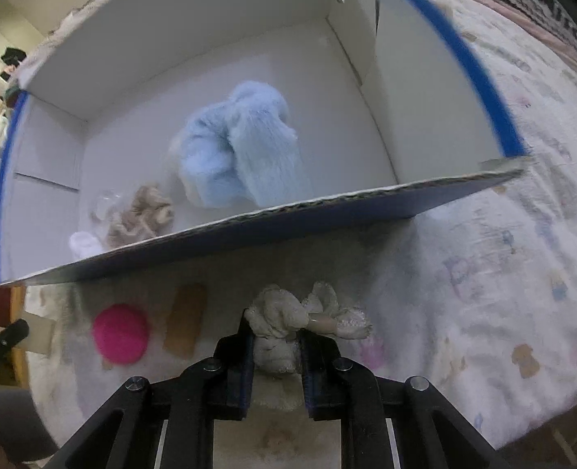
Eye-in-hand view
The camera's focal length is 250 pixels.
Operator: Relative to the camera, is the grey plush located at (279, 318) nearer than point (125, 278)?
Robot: yep
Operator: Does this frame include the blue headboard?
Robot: nope
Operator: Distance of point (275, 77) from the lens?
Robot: 0.194 m
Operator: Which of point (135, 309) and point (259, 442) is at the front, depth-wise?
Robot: point (259, 442)
